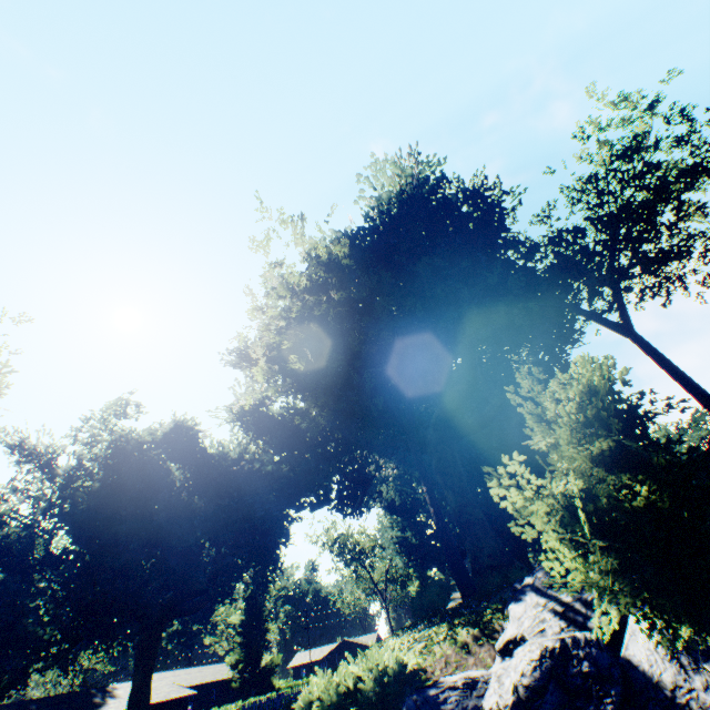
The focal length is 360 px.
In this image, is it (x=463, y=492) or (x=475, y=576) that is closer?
(x=475, y=576)

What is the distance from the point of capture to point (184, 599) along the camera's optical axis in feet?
103

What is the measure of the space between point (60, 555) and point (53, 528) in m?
2.20

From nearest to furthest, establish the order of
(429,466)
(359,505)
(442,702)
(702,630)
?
(702,630)
(442,702)
(359,505)
(429,466)

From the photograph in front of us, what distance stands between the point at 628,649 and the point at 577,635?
2.48ft

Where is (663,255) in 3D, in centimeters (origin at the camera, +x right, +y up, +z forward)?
(1325, 426, 1523)

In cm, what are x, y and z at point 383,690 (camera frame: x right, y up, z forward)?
(58, -690, 730)

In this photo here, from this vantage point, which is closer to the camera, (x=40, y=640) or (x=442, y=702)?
(x=442, y=702)

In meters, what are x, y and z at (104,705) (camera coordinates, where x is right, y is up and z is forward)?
(-22.32, -31.23, 31.67)

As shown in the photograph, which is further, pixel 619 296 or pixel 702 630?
pixel 619 296

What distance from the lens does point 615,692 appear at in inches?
220

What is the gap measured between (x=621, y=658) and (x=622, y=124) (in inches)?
927

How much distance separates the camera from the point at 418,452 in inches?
855

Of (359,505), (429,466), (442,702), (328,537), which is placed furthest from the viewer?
(328,537)

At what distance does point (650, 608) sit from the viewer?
3.52 m

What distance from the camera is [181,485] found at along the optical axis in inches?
1294

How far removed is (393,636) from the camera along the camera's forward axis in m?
12.7

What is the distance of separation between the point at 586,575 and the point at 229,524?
3577 centimetres

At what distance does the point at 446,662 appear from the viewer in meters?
8.30

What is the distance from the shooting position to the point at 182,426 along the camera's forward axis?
35.4 metres

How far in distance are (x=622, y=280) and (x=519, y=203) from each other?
268 inches

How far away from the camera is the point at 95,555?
98.5 feet

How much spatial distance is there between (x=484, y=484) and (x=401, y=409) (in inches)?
636
